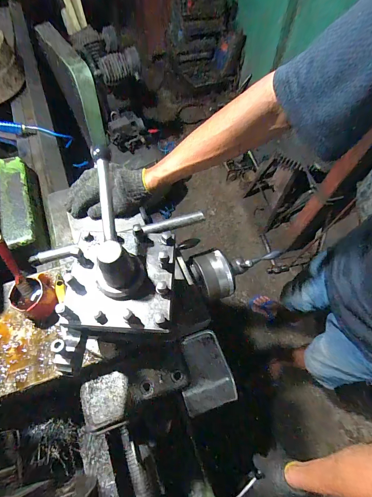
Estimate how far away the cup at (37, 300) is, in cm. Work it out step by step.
Opposite edges: (9, 297), (57, 297)
Actual size ≈ 8.9 cm
Apparent size = 57 − 9 = 48 px
Focal length ≈ 260 px
Depth = focal length × actual size / apparent size = 260 × 8.9 / 48 = 48.2 cm
